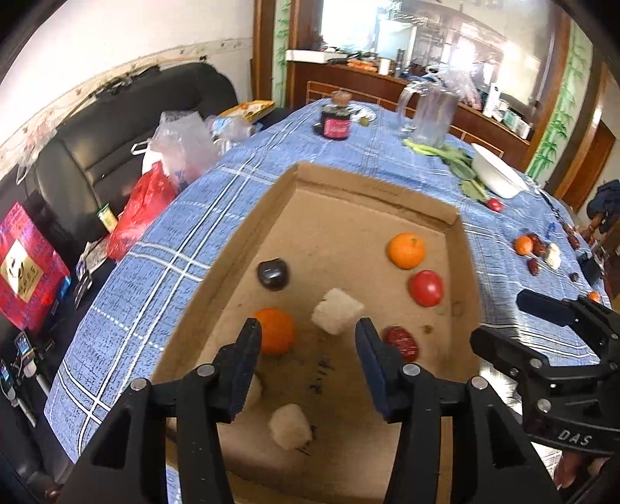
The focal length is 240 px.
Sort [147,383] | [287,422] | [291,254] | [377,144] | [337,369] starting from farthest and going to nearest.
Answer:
[377,144] → [291,254] → [337,369] → [287,422] → [147,383]

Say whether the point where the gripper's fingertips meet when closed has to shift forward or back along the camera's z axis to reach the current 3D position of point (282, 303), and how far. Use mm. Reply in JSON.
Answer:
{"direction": "forward", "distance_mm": 58}

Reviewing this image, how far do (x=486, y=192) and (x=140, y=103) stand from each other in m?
1.180

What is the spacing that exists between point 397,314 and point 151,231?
260 millimetres

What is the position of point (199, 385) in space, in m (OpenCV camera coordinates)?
(-0.036, 0.041, 0.065)

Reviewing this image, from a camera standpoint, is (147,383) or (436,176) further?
(436,176)

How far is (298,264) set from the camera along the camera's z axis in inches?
8.42

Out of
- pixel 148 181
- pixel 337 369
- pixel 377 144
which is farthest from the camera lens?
pixel 148 181

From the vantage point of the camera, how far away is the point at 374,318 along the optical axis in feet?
0.609

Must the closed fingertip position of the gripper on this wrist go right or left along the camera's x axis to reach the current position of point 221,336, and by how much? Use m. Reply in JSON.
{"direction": "left", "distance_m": 0.067}

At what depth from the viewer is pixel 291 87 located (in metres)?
1.035

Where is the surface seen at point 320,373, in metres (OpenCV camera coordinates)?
(0.008, 0.079, 0.155)

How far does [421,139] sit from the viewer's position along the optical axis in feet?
1.328

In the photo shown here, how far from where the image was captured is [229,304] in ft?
0.606

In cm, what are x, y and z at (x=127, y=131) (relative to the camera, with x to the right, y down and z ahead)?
(-70.9, -50.7, 62.1)

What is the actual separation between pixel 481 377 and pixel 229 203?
0.886ft

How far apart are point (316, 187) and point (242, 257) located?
5.28 inches

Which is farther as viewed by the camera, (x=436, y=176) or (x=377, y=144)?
(x=377, y=144)

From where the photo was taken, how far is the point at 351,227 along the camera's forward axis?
25.0 cm

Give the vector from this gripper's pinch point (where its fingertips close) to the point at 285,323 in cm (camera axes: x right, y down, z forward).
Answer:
(-1.5, 0.7, 2.4)

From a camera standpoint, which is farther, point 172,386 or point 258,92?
point 258,92

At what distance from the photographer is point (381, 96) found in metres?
0.813

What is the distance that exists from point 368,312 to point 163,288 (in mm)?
178

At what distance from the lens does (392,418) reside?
0.204 ft

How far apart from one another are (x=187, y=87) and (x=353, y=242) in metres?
1.119

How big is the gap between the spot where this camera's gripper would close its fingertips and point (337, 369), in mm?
55

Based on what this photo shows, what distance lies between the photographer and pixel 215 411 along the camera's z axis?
0.062m
